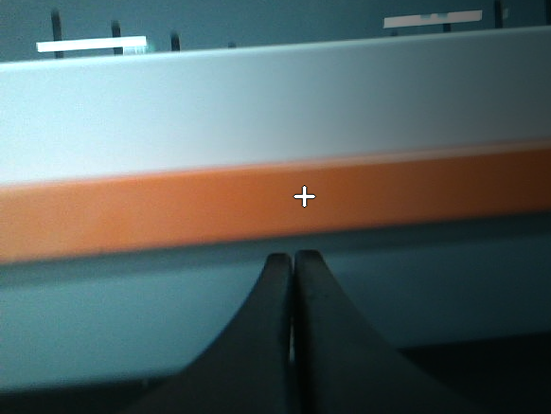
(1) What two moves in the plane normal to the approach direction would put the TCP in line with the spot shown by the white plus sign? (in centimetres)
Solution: 0.4 cm to the right; 0.4 cm up
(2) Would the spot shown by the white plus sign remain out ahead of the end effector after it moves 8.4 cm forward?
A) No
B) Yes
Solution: A
